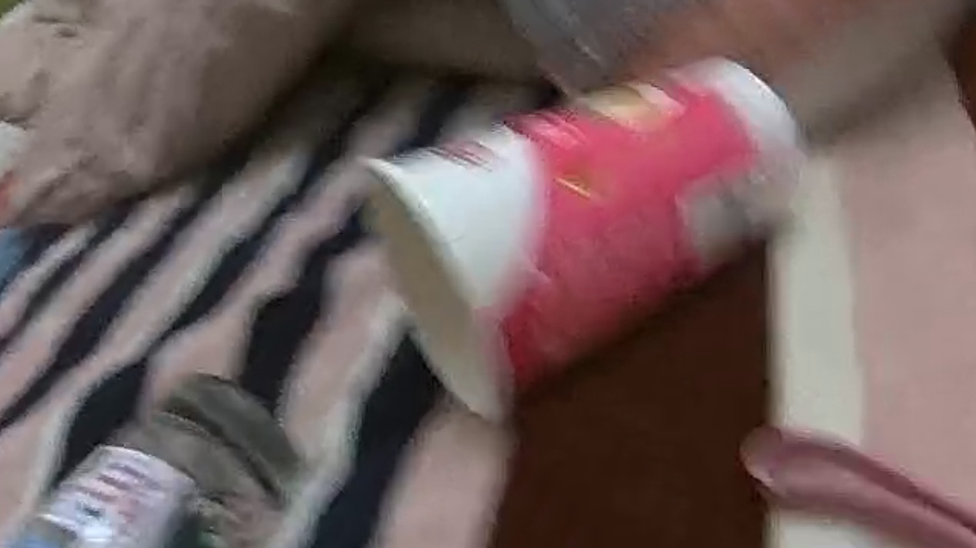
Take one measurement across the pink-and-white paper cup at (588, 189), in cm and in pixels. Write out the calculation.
Physical span ≈ 6.6 cm
Endpoints: (557, 107), (639, 319)
Span in pixels = sqrt((639 - 557)^2 + (319 - 107)^2) = 227 px
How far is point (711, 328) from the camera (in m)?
0.27
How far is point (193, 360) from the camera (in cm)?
37.6
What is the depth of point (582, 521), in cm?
23.3
